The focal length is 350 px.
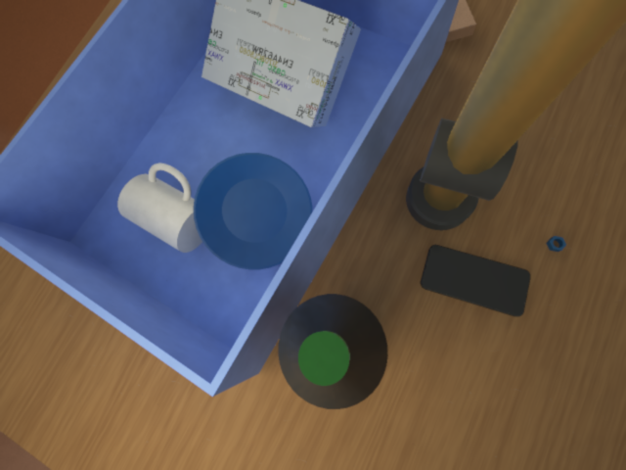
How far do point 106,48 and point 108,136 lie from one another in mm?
130

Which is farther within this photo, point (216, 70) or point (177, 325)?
point (216, 70)

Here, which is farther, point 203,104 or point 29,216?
point 203,104

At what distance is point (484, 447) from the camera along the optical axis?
1.472 ft

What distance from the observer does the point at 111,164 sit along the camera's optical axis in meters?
0.59

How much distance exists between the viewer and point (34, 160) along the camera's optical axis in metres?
0.48

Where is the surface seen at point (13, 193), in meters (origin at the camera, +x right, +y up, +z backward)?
(-0.405, 0.056, -0.472)

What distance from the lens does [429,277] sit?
50.2 cm

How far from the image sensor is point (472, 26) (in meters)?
0.58

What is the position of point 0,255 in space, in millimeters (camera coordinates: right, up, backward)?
(-540, -35, -603)

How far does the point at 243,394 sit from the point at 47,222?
396 mm

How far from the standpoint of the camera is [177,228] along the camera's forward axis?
19.27 inches

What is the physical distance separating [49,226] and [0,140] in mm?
1788

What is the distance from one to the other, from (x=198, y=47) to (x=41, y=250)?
429 mm

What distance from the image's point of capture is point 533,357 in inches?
18.43

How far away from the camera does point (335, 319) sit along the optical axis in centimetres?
24.6

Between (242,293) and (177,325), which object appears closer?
(177,325)
